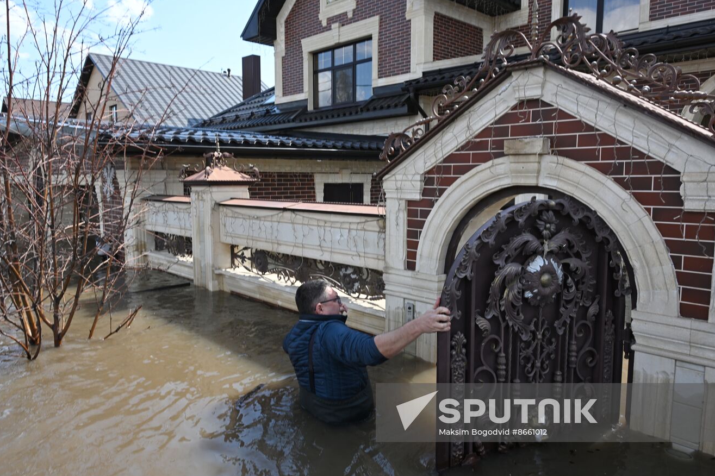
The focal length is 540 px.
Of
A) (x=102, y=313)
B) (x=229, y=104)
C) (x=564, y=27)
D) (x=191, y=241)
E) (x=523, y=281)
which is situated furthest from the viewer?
(x=229, y=104)

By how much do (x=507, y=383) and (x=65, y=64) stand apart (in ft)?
16.0

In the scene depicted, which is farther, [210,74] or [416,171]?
[210,74]

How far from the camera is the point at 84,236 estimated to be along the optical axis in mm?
5938

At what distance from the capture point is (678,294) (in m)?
3.64

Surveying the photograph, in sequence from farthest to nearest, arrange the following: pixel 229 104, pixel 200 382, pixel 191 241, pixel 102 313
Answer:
pixel 229 104
pixel 191 241
pixel 102 313
pixel 200 382

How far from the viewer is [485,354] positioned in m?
3.47

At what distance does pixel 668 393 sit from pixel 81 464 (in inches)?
159

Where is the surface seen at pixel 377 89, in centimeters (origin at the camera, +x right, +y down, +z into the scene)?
(47, -356, 1290)

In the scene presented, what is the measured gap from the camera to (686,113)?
761 cm

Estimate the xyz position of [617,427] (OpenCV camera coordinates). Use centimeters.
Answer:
(196, 143, 407)

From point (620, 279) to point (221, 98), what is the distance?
21804 millimetres

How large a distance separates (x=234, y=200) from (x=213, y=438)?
5.17 meters

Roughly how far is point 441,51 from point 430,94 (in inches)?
55.3

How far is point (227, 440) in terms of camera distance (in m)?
3.91

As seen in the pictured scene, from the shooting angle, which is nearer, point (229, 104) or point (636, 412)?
point (636, 412)

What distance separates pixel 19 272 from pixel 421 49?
9.40 meters

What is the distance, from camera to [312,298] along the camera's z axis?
3857 millimetres

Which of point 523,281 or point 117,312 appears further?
point 117,312

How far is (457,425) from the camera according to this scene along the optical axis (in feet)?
11.1

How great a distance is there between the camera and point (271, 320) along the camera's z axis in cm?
696

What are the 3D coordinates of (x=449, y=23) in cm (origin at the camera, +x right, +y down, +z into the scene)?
(211, -493, 1240)

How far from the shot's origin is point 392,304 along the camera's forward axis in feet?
18.7
